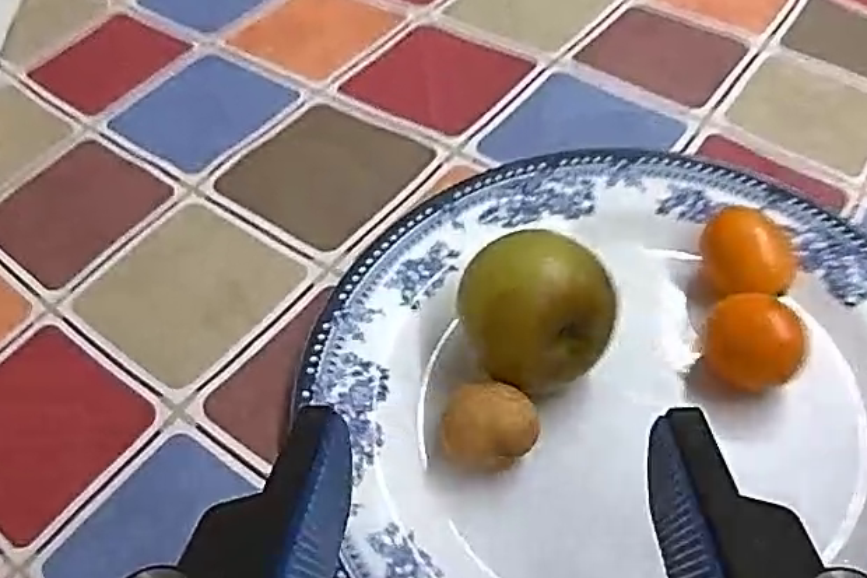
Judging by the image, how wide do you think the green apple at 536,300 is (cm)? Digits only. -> 4
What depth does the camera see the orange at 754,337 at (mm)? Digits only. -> 254
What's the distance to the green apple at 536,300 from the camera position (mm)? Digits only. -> 244
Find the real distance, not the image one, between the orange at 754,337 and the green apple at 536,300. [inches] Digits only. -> 3
